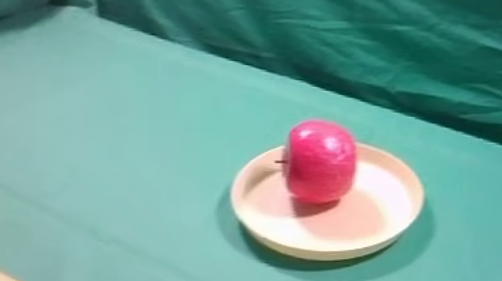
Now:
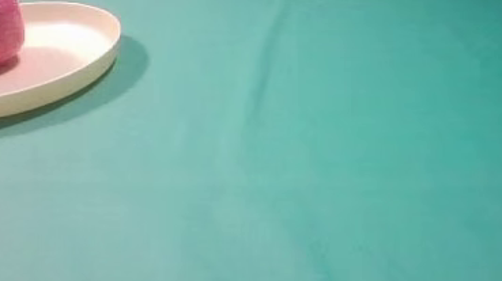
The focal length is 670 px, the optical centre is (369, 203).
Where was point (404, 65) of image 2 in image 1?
out of view
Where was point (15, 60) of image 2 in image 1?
[342, 201]
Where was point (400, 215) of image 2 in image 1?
out of view
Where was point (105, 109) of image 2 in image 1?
[394, 275]
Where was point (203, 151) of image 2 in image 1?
out of view
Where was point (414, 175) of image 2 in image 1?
out of view
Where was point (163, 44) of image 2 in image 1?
[450, 213]
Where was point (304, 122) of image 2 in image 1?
out of view
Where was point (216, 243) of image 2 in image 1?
out of view
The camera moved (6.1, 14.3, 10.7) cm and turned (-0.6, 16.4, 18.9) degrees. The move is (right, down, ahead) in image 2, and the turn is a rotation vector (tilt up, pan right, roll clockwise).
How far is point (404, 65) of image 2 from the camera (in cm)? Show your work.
Match in image 1: out of view, so can't triangulate
Estimated depth: about 52.2 cm
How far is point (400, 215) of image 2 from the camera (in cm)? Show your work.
Match in image 1: out of view, so can't triangulate
Estimated depth: about 37.5 cm
